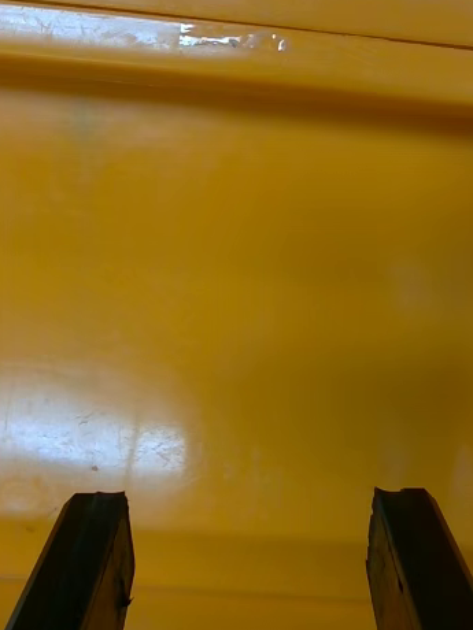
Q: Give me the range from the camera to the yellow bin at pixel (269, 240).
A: 0.237m
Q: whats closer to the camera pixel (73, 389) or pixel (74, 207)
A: pixel (74, 207)
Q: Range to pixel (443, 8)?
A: 0.143m
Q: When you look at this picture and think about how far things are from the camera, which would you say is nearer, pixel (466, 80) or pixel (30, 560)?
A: pixel (466, 80)
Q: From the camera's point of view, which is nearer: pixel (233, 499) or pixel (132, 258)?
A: pixel (132, 258)
